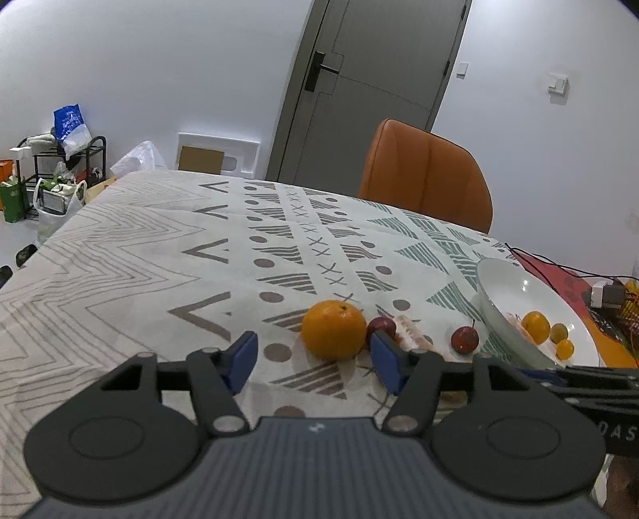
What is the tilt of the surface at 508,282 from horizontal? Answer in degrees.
roughly 40°
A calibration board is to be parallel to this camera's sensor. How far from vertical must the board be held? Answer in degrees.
roughly 30°
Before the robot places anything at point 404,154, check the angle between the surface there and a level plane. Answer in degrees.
roughly 66°
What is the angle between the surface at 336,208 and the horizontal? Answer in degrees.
roughly 0°
